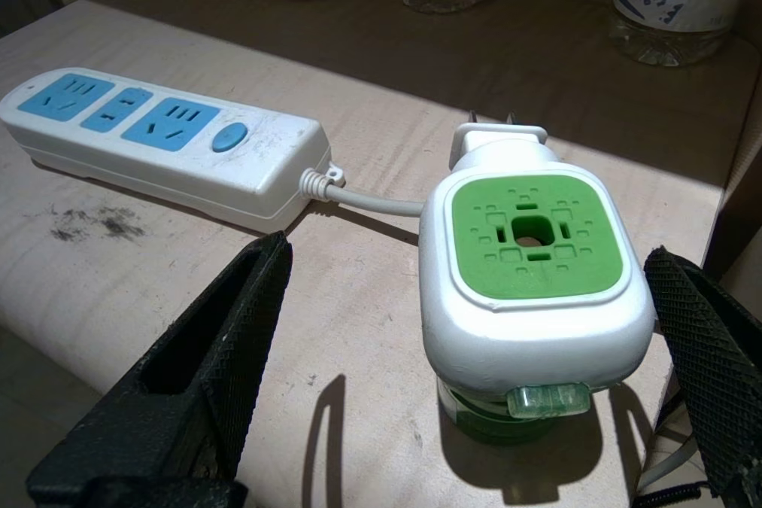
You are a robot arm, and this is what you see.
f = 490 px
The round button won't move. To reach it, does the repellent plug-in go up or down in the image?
up
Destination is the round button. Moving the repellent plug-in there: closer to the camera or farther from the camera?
farther
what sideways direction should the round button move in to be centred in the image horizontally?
right
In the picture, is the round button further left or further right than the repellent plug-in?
left
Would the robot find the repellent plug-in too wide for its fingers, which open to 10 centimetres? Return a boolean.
false
